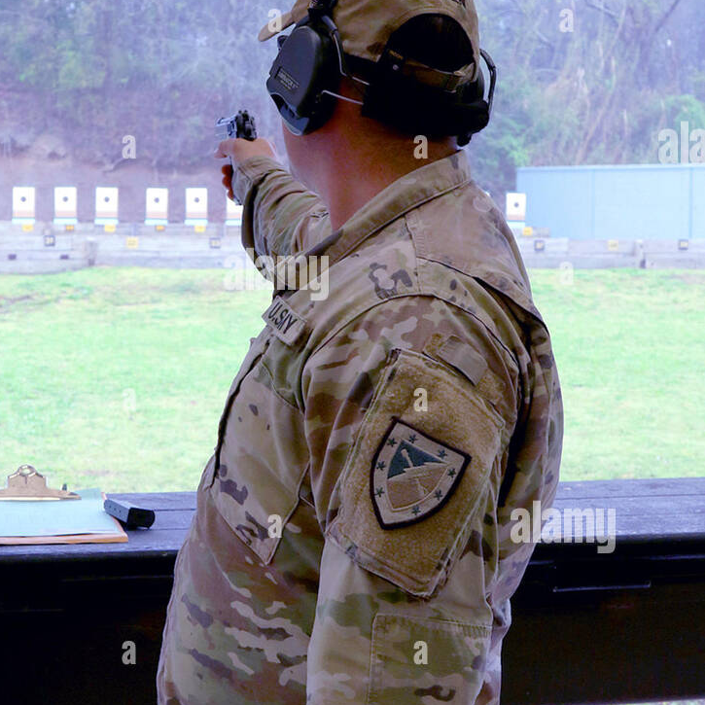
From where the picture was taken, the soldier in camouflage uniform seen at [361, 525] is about 1.54 meters away.
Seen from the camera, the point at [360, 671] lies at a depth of 1.53 meters.
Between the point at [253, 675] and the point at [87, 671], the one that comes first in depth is the point at [253, 675].
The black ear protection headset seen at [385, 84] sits 1.73 meters from the camera.
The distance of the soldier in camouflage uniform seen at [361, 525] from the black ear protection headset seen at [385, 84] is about 0.46 meters.
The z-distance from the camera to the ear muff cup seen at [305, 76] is 1.75 meters.
